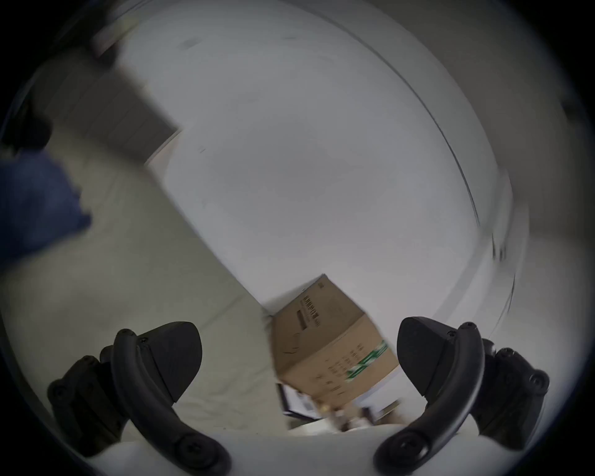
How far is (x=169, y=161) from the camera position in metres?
0.983

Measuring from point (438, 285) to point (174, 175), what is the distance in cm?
269.0

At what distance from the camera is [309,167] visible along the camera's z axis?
1176 millimetres

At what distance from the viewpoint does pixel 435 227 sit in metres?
1.433

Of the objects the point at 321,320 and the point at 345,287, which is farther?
the point at 345,287

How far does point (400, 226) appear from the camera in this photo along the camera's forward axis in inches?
52.95

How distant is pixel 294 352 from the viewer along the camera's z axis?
0.718 metres

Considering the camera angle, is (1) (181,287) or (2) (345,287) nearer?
(1) (181,287)

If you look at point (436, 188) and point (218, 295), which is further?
point (436, 188)

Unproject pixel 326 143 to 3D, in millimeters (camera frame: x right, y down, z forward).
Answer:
(217, -703, 1184)

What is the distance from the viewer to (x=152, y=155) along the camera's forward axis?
90.0cm

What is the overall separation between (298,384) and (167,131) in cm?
165.9

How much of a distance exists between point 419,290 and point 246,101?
2.290m

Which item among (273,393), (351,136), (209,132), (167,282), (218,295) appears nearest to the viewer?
(167,282)

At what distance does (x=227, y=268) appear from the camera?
112.5 cm

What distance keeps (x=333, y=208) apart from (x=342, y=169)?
30.2 centimetres

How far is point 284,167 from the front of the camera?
114.5cm

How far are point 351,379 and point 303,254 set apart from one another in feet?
2.748

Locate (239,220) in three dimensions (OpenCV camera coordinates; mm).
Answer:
(-382, -120, 1119)

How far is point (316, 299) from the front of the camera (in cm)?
106.6

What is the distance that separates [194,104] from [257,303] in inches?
63.90

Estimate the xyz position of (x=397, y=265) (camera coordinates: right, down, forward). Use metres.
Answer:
(0.871, 0.233, 1.369)

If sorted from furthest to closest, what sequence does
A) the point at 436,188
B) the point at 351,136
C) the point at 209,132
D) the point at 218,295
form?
the point at 436,188
the point at 351,136
the point at 209,132
the point at 218,295
